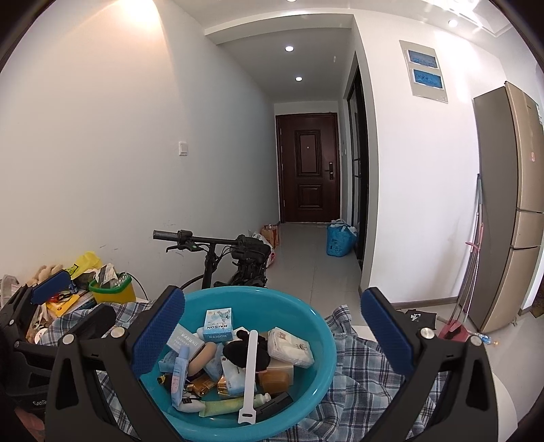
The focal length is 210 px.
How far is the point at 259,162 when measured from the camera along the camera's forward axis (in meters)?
2.95

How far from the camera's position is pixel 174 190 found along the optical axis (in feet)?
3.98

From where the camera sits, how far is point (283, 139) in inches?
152.78

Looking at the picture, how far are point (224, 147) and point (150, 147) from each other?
977 millimetres

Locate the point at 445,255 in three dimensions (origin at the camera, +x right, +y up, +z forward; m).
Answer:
(1.381, -0.220, 1.221)

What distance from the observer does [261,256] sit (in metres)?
1.52

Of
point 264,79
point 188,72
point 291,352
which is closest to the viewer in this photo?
point 291,352

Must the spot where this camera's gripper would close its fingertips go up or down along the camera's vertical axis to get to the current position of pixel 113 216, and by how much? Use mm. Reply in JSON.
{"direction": "up", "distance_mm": 89}

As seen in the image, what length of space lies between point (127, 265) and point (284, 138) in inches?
146.65

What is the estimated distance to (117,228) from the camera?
794 mm

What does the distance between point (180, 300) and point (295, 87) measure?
3.68 metres

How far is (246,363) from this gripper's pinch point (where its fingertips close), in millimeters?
193

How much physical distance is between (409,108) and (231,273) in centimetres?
215.2

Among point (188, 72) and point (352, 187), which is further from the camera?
point (352, 187)

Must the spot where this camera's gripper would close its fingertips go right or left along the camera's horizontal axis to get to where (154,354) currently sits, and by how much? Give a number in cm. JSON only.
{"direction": "left", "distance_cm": 5.2}

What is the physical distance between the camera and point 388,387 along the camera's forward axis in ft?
0.79

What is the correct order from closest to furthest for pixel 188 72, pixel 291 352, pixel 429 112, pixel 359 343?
pixel 291 352
pixel 359 343
pixel 429 112
pixel 188 72

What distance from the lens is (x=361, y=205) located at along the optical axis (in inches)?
92.46

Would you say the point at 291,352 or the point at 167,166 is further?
the point at 167,166

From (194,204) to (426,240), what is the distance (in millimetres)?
1752

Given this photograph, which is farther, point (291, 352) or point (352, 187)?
point (352, 187)

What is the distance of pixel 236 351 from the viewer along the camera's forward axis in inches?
10.34

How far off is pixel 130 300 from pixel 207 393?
381mm

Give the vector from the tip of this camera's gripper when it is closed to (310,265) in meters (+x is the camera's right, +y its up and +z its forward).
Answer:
(0.466, -0.408, 2.292)

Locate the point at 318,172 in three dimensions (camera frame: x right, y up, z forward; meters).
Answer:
(0.911, 1.065, 3.901)

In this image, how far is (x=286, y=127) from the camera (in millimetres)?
3798

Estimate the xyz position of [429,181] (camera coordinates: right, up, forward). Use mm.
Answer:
(1109, 325, 1133)
